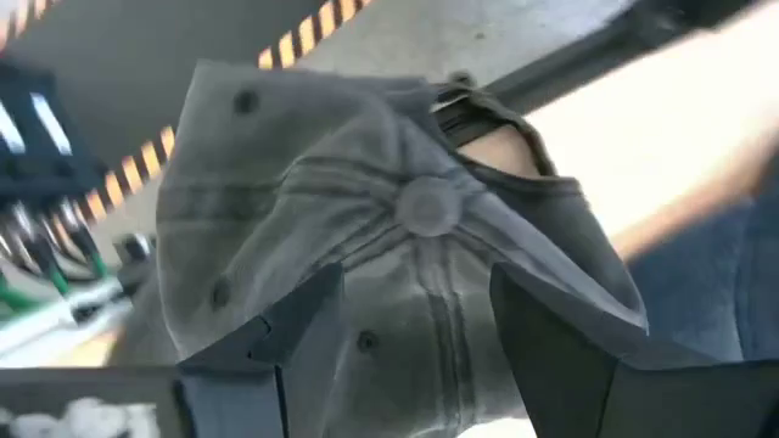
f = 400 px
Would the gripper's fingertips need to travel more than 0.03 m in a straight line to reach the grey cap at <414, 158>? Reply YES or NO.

YES.

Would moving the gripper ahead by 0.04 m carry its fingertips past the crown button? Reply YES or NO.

YES.

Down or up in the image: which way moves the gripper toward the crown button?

up

